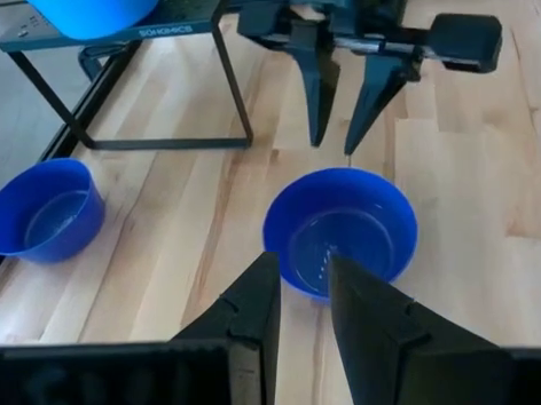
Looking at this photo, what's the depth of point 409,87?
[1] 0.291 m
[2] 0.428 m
[2] 0.428 m
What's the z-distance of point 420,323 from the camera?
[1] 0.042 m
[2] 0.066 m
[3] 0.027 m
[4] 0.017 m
[2] 0.066 m
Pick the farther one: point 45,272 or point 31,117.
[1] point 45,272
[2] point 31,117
[2] point 31,117
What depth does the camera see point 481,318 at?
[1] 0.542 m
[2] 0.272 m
[2] 0.272 m
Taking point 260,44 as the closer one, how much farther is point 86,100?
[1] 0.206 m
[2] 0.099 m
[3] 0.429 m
[1] 0.206 m
